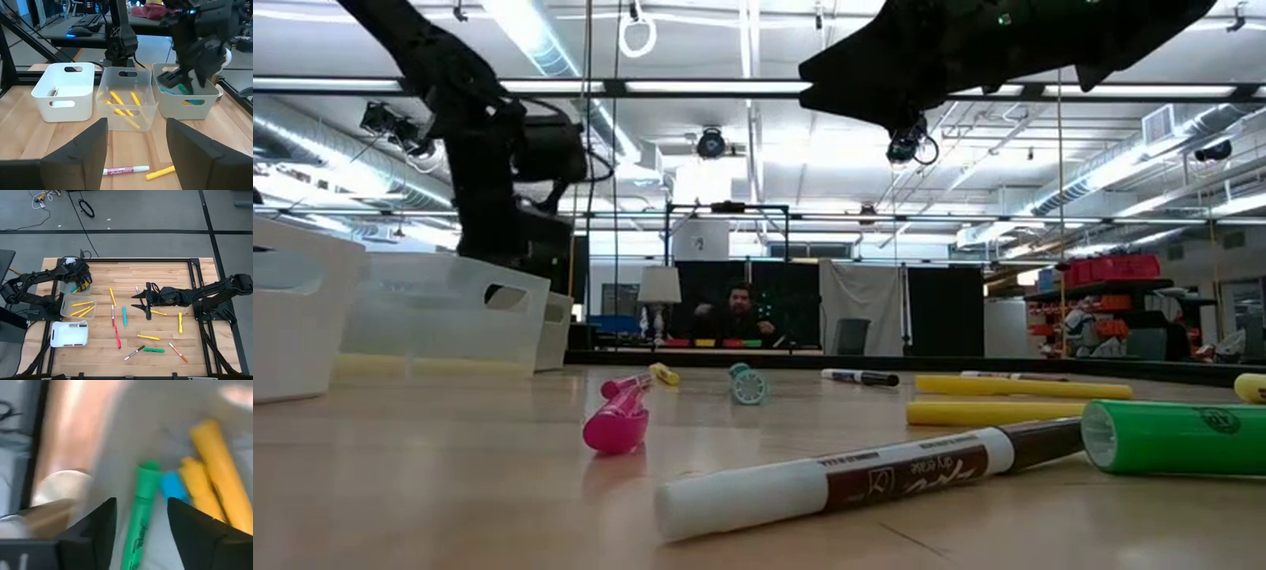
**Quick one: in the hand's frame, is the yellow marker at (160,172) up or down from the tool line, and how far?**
down by 7.3 inches

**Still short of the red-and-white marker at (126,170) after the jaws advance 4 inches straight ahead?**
yes

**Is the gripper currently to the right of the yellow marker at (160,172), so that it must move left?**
no

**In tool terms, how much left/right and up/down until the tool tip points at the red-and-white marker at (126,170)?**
left by 0.1 inches, then down by 7.2 inches

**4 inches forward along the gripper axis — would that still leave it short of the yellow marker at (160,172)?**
yes

